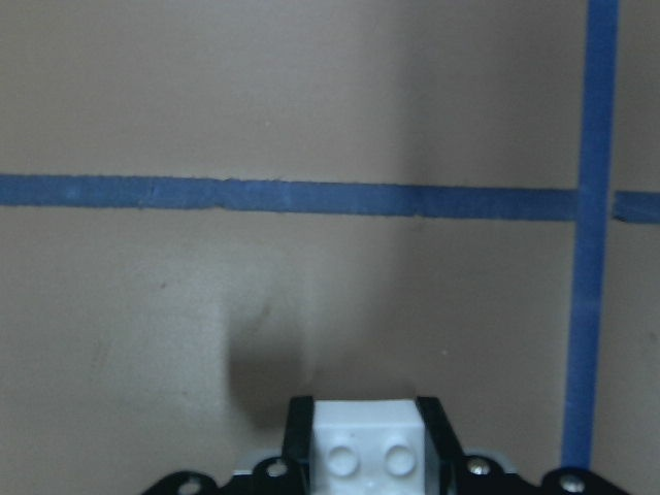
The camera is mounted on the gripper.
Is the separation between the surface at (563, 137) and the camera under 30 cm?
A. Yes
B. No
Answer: A
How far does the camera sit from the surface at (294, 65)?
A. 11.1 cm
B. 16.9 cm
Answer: B
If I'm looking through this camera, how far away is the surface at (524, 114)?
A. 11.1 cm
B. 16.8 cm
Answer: B
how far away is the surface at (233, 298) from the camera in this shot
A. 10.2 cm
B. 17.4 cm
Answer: B
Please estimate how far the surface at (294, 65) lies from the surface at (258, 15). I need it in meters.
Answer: 0.022 m
